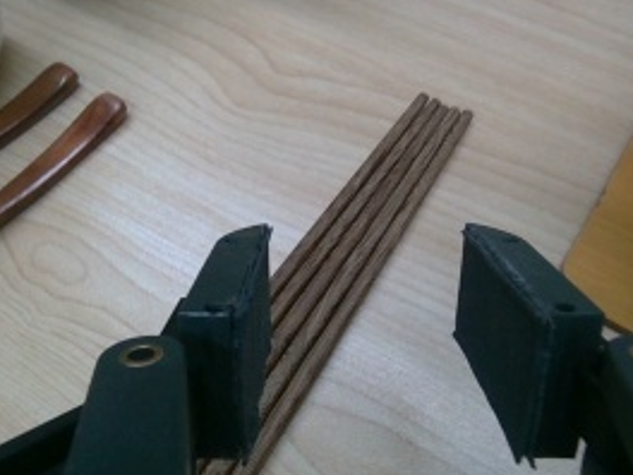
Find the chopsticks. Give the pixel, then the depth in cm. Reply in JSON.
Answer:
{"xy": [344, 267], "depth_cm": 17.7}

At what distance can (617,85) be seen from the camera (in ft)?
0.708

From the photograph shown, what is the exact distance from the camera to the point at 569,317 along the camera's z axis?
0.072 metres

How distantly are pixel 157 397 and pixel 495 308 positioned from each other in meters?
0.057

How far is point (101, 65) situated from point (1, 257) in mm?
101

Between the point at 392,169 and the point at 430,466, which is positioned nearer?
the point at 430,466

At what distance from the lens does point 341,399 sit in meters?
0.160

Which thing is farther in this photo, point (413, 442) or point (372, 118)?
point (372, 118)

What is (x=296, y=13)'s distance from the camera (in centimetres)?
25.0

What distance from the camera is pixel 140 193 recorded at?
20.2 cm

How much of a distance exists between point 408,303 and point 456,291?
0.055ft

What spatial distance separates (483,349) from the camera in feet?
0.310

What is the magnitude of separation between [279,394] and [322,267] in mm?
44

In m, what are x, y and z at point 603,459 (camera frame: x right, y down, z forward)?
(0.038, 0.030, 0.069)

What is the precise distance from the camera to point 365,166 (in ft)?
0.647

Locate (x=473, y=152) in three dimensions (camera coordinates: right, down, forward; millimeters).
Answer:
(61, -33, 202)

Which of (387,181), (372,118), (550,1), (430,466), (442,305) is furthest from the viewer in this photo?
(550,1)

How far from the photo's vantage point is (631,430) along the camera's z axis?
6.0cm
